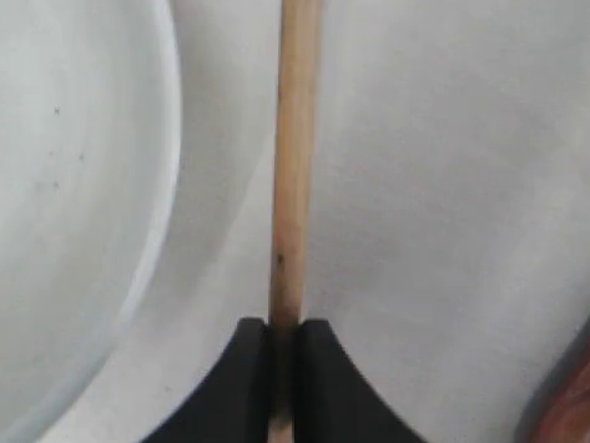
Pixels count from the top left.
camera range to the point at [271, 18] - 130 mm
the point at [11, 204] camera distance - 128 mm
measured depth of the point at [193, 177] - 136 mm
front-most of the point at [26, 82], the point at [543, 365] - The point at [26, 82]
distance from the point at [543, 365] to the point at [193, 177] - 91 mm
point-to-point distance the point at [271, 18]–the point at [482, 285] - 76 mm
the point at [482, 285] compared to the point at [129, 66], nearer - The point at [129, 66]
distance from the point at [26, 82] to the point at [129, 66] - 23 mm
